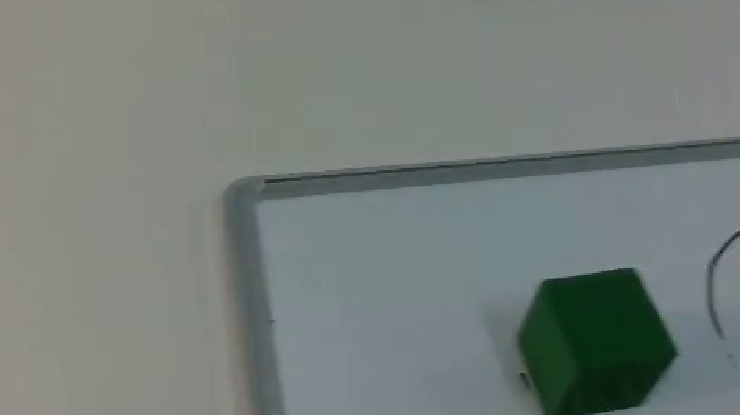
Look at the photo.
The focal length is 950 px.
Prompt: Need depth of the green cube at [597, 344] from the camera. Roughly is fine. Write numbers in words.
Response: Forty-three centimetres

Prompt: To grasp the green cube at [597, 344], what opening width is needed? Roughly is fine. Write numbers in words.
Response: Seven centimetres

